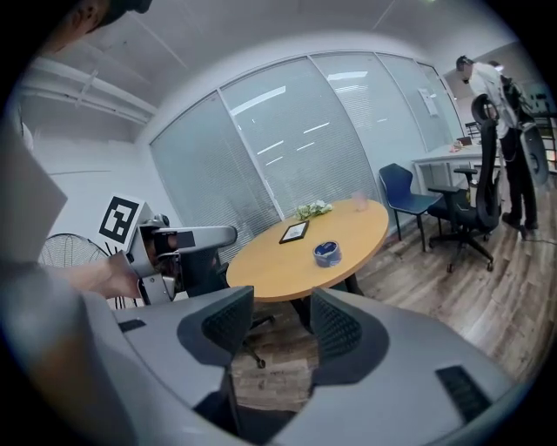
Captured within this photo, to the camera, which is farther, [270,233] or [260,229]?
[260,229]

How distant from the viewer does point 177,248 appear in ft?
0.451

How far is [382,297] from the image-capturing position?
79.9 cm

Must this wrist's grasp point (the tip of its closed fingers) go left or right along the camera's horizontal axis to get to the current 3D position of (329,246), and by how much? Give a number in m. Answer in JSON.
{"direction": "right", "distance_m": 0.184}

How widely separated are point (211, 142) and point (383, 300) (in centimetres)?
213.5

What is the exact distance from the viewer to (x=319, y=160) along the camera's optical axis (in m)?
1.191

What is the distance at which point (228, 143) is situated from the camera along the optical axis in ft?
3.830

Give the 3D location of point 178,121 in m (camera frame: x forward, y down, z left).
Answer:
(1.086, -1.194, 1.189)

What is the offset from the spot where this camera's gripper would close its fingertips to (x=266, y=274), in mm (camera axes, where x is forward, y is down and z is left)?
(409, 159, 47)

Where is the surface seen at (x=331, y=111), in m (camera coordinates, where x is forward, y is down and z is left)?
(1.057, -1.133, -0.522)

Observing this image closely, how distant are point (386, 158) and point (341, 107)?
2.418ft

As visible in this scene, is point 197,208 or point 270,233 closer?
point 270,233

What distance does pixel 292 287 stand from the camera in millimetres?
381

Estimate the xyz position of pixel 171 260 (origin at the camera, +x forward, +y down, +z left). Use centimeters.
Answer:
(14.6, 5.1, 14.9)

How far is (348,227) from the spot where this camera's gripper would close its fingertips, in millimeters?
555

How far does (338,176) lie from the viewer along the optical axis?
1.221m

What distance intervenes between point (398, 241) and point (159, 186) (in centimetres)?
285.6

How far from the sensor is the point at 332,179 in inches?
48.42

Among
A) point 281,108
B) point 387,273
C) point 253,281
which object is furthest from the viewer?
point 281,108

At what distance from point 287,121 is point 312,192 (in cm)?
75.6

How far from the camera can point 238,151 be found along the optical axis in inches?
46.75

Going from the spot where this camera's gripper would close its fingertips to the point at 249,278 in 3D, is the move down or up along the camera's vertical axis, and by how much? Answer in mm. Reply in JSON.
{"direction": "down", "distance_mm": 191}

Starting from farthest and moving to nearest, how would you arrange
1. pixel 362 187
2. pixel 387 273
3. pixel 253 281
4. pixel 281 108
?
pixel 362 187 > pixel 281 108 > pixel 387 273 > pixel 253 281

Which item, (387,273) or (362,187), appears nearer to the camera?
(387,273)

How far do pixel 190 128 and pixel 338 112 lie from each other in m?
1.607

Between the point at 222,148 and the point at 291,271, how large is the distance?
133.9 cm

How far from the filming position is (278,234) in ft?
3.070
